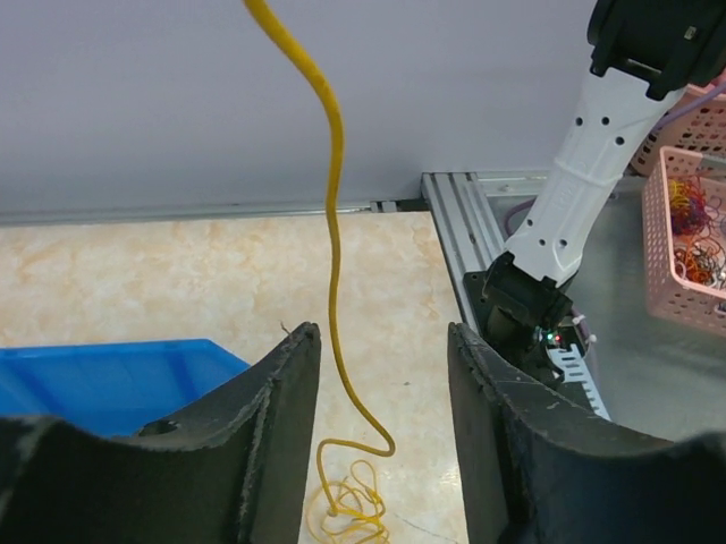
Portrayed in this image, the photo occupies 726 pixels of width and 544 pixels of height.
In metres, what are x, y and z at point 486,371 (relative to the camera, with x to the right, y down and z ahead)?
(0.026, 0.021, 0.101)

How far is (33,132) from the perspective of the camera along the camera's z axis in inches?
25.90

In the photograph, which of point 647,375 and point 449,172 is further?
point 449,172

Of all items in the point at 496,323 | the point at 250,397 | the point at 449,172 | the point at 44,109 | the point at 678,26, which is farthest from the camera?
the point at 449,172

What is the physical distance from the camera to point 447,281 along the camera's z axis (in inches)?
25.81

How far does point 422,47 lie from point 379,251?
27.2 centimetres

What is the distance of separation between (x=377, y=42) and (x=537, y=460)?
0.638 meters

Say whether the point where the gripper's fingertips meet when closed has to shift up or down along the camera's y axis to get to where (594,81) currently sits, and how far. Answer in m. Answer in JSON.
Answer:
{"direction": "up", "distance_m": 0.165}

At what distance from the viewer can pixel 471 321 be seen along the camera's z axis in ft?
2.006

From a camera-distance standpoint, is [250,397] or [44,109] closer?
[250,397]

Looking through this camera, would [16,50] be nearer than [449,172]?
Yes

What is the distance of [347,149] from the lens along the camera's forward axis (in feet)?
2.396

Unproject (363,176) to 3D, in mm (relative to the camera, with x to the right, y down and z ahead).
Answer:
(2, -151, 774)

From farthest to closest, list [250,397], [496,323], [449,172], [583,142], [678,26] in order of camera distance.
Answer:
[449,172], [496,323], [583,142], [678,26], [250,397]

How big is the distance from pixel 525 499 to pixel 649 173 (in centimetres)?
89.5

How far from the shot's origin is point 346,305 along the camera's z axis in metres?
0.625

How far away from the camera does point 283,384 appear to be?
0.097m

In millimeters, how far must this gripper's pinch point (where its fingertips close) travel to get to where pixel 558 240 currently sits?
347

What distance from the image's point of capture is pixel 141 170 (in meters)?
0.722

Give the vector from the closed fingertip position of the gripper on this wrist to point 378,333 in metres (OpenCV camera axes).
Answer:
(0.013, 0.056, 0.451)

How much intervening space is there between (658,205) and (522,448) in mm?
747

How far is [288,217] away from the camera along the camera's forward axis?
72.6 centimetres

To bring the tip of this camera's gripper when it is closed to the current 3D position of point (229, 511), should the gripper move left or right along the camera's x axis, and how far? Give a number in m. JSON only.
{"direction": "left", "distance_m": 0.024}

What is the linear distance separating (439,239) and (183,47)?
414 mm

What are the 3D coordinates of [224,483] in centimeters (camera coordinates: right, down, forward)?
(-1.8, 2.7, 6.3)

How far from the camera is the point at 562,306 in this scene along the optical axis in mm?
485

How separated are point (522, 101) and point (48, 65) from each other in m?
0.617
